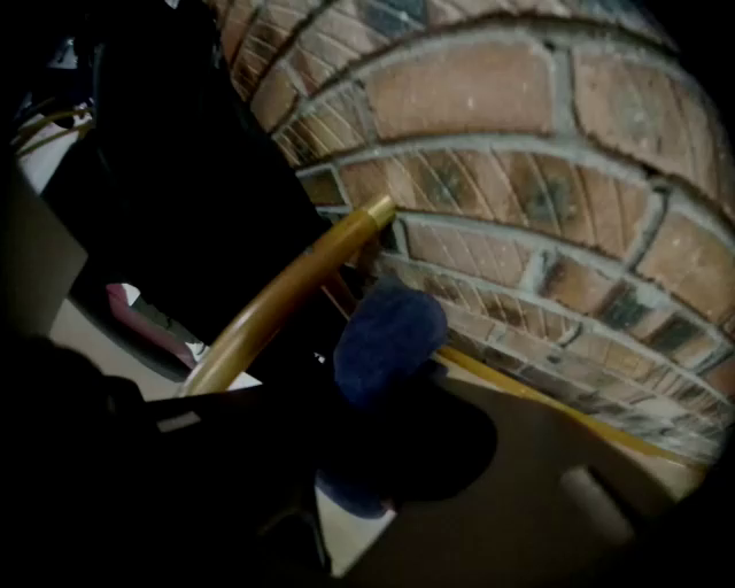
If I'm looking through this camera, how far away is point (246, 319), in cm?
8.2
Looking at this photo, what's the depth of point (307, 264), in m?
0.094
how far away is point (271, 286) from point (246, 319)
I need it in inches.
0.9
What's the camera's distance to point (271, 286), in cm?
9.1
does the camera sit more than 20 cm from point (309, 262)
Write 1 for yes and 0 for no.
0
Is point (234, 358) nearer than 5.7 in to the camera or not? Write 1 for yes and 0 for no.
1
